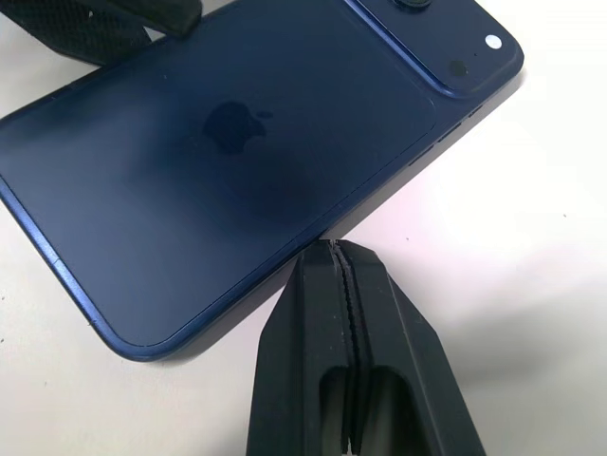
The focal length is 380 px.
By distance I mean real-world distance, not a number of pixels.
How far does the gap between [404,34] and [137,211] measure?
0.325 feet

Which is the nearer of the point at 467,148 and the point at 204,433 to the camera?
the point at 204,433

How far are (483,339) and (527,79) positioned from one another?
0.095 metres

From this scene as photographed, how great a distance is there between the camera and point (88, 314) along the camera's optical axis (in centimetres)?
8.6

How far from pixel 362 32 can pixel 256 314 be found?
0.310 feet

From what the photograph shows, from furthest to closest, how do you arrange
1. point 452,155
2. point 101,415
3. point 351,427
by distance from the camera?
point 452,155 > point 101,415 > point 351,427

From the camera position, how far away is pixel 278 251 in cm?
9.4

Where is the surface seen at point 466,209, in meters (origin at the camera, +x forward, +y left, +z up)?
(0.115, -0.052, 0.006)

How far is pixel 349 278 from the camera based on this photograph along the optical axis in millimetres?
73

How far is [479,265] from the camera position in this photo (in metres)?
0.109

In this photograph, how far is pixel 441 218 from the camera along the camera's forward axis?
0.370ft

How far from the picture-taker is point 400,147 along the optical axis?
108 millimetres

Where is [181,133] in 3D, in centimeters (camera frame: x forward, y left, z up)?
(10.4, 3.3, 2.6)

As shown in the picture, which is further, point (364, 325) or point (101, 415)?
point (101, 415)

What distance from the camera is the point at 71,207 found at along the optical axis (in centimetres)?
9.4

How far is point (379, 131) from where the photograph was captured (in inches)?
4.31

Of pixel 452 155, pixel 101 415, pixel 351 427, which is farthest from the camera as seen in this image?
pixel 452 155

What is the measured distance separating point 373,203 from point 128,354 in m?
0.074

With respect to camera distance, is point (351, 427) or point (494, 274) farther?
point (494, 274)

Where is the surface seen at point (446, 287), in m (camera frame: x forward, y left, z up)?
(0.106, -0.042, -0.017)

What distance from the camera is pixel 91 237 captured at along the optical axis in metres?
0.092

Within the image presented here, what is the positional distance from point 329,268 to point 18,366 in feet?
0.257

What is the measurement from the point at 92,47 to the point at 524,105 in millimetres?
141
